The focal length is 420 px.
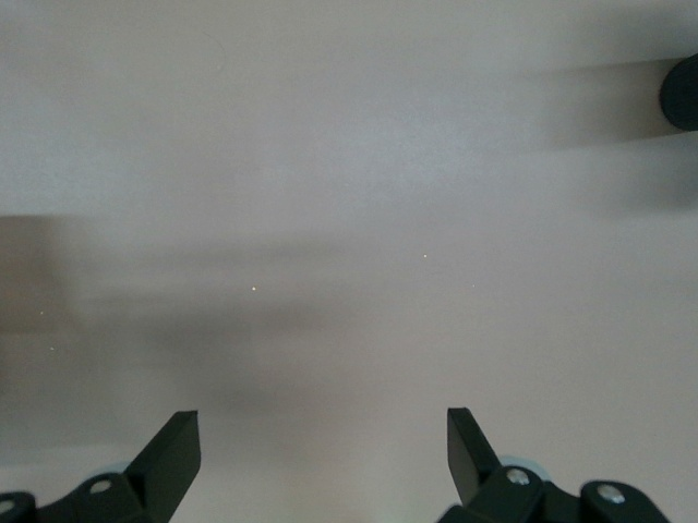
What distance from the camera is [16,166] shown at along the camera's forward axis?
1.878 feet

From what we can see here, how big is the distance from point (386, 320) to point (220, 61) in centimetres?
41.7

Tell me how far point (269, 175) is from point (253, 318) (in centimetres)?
20.4

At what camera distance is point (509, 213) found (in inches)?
22.98

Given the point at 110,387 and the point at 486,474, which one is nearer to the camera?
the point at 486,474

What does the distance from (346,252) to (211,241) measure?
190 millimetres

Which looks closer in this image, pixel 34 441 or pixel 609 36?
pixel 609 36

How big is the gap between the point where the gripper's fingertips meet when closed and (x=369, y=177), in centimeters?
45.0

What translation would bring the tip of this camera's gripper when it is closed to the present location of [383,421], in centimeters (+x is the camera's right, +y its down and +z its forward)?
(5.9, 17.9, 47.3)

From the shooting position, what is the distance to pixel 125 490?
10.2cm

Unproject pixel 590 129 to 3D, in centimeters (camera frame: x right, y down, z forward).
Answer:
(32.2, -18.1, 56.4)

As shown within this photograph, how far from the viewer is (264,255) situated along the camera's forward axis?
1.949 feet

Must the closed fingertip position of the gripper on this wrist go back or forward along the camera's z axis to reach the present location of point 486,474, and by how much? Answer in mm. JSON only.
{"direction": "back", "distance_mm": 46}

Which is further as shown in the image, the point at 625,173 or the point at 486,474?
the point at 625,173

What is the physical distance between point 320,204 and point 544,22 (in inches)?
14.82

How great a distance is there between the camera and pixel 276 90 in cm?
55.7

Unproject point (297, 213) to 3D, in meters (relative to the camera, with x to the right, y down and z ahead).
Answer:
(-0.075, -0.069, 0.584)

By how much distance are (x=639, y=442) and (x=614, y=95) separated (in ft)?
1.691

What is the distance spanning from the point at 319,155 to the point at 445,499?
560 mm

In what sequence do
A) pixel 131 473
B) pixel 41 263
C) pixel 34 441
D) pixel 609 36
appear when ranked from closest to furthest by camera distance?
pixel 131 473, pixel 609 36, pixel 41 263, pixel 34 441

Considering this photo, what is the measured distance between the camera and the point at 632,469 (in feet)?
2.128

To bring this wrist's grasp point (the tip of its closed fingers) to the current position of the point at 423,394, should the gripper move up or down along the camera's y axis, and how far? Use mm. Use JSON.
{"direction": "down", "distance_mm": 137}

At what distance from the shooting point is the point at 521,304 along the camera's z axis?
60.5 cm

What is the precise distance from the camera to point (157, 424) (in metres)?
0.638

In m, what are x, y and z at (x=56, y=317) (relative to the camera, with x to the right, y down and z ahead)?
(-0.431, 0.079, 0.610)

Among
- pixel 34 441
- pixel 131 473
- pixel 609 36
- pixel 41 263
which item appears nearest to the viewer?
pixel 131 473

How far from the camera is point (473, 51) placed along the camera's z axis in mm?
549
